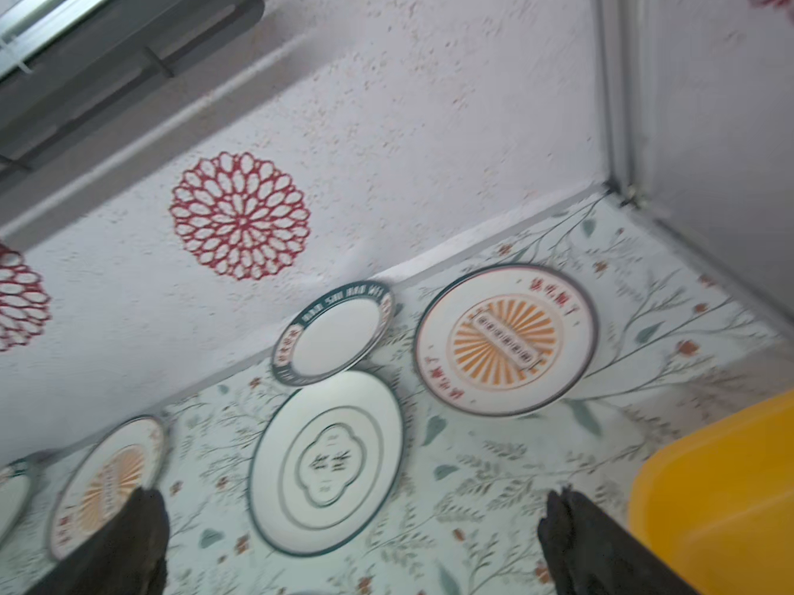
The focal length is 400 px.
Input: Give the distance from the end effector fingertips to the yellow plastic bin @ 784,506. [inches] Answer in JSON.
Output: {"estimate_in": 11.5}
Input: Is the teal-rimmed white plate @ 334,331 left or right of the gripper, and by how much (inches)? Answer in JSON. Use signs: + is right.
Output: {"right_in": -1.4}
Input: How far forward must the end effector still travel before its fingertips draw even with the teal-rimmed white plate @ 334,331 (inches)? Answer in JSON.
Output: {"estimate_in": 15.5}
